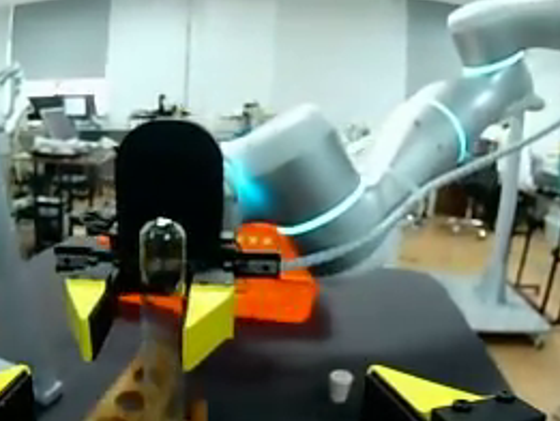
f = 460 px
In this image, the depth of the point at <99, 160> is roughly 2.249 meters.
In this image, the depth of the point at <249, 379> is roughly 0.439 meters.
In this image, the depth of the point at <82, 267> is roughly 0.237 meters.
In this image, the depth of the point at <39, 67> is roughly 5.350 meters.
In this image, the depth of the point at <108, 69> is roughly 5.301 meters.
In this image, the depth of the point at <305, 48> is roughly 5.122 meters.
